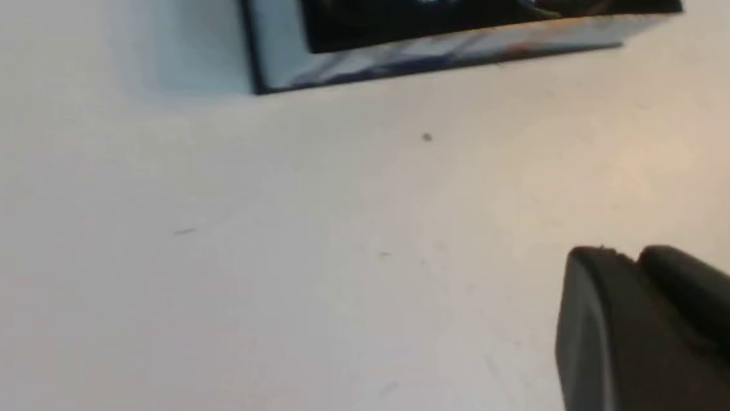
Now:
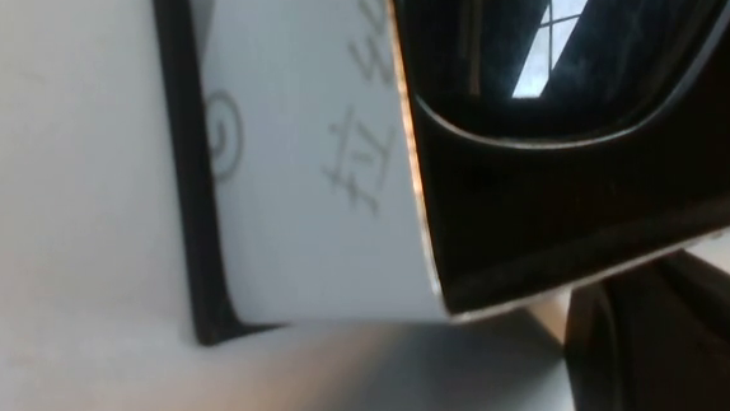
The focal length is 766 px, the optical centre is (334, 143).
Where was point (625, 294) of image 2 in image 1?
on the gripper
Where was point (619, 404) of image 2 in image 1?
on the gripper
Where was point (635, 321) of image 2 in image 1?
on the gripper
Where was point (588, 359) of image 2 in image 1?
on the gripper
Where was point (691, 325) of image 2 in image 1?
on the gripper
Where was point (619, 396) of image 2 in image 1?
on the gripper
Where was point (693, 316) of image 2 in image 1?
on the gripper
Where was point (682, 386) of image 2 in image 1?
on the gripper
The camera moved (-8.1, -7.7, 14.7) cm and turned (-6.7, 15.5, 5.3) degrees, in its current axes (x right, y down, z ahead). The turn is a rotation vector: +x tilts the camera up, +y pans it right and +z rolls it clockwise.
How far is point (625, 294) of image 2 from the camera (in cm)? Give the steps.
Match in image 1: it moves with the camera, so can't triangulate
Depth by eye ≈ 9.6 cm
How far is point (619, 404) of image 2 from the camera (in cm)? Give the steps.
Match in image 1: it moves with the camera, so can't triangulate
Depth by eye ≈ 7.2 cm
